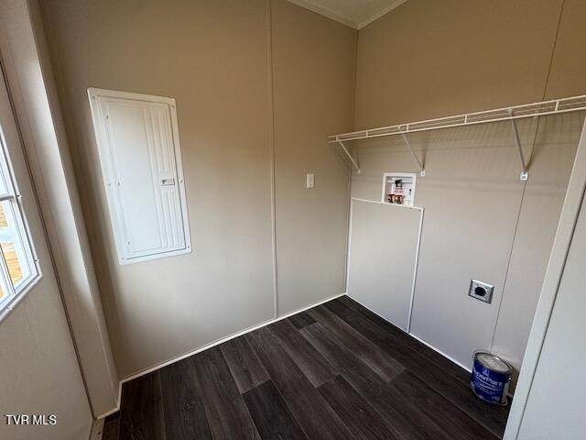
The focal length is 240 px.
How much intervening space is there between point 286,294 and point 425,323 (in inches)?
45.9

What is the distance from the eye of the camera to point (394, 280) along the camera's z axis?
81.8 inches

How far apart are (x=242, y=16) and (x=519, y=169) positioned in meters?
1.92

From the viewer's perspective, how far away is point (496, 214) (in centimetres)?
141

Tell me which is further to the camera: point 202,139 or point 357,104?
point 357,104

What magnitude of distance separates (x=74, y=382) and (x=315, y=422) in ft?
4.10

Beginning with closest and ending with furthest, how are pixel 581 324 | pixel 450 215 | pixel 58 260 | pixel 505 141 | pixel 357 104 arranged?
pixel 581 324, pixel 58 260, pixel 505 141, pixel 450 215, pixel 357 104

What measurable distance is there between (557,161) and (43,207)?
2.42m

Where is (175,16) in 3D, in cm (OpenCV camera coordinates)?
(-68, -118, 138)

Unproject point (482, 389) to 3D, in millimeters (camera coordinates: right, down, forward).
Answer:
(1135, 1014, 1428)

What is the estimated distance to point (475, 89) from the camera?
1.42m

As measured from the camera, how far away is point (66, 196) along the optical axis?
110cm

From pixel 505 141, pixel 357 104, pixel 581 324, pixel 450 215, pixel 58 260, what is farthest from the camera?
pixel 357 104

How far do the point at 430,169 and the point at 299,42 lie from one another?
1380mm

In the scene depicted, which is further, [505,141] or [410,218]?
[410,218]

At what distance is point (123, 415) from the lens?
139 centimetres

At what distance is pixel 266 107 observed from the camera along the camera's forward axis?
178 cm

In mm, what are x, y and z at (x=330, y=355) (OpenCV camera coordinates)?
(291, 1033, 1819)

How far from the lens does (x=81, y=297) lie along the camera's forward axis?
1198 millimetres

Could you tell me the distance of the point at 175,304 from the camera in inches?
66.2

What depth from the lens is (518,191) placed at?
1307 millimetres

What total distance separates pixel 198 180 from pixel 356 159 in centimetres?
145

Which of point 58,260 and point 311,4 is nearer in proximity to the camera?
point 58,260
